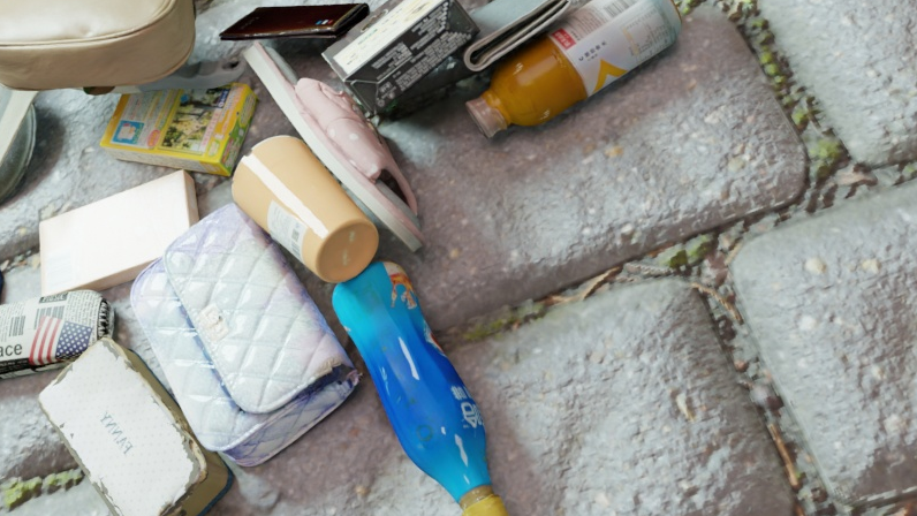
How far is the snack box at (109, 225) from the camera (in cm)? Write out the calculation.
Edges: (39, 267), (198, 209)
Actual size ≈ 15.8 cm
Apparent size = √((198 − 39)² + (267 − 209)²) = 169 px
Focal length ≈ 1060 px
Depth = focal length × actual size ÷ apparent size = 1060 × 15.8 ÷ 169 = 99.1 cm
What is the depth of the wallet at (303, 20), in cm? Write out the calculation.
Edges: (231, 25), (362, 19)
Actual size ≈ 12.6 cm
Apparent size = √((362 − 231)² + (25 − 19)²) = 131 px
Depth = focal length × actual size ÷ apparent size = 1060 × 12.6 ÷ 131 = 102.0 cm
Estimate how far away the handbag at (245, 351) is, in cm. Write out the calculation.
Edges: (175, 239), (300, 437)
Actual size ≈ 19.4 cm
Apparent size = √((300 − 175)² + (437 − 239)²) = 234 px
Depth = focal length × actual size ÷ apparent size = 1060 × 19.4 ÷ 234 = 87.9 cm
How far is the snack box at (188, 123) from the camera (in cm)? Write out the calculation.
Edges: (112, 112), (247, 132)
Actual size ≈ 13.3 cm
Apparent size = √((247 − 112)² + (132 − 112)²) = 136 px
Depth = focal length × actual size ÷ apparent size = 1060 × 13.3 ÷ 136 = 103.7 cm
